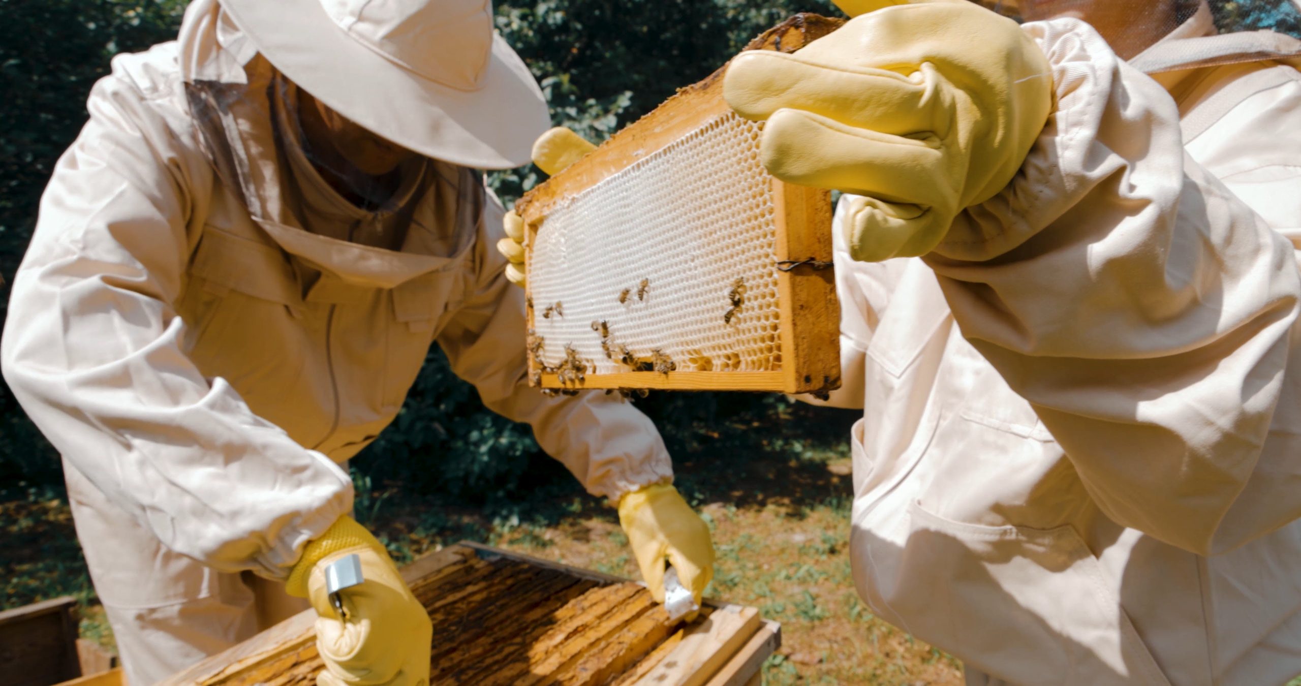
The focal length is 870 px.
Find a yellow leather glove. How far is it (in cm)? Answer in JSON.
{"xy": [551, 163], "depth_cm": 114.8}
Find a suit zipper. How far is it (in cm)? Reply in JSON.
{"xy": [331, 375], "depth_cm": 118.7}
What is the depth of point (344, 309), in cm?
118.3
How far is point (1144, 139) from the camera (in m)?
0.577
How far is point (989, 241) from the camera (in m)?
0.603
